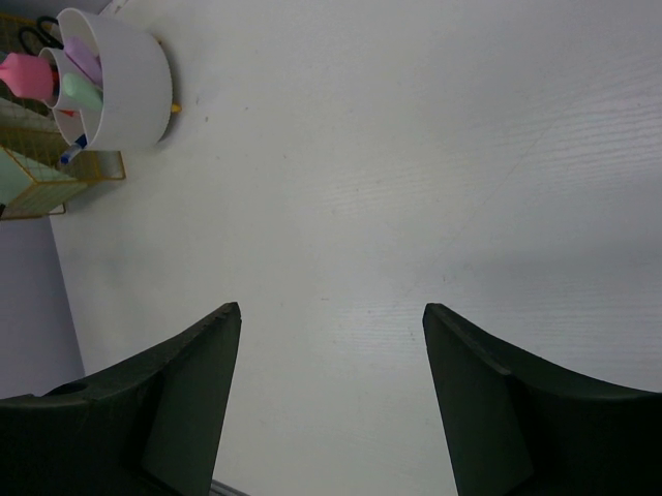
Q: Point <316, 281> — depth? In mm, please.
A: 406 mm
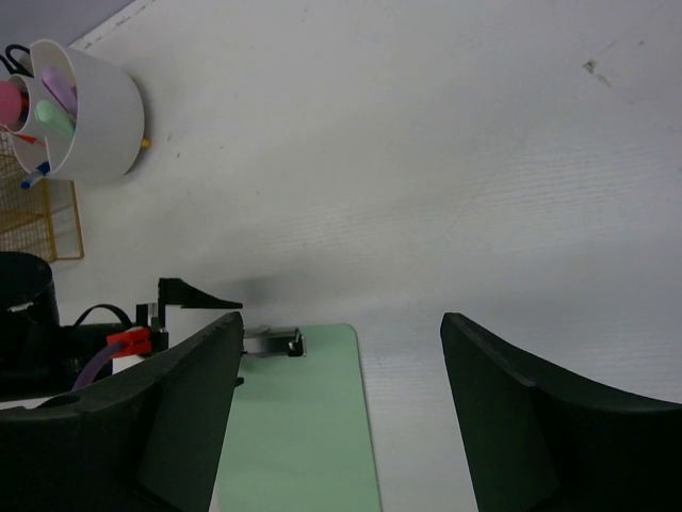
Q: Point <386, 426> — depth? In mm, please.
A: 384 mm
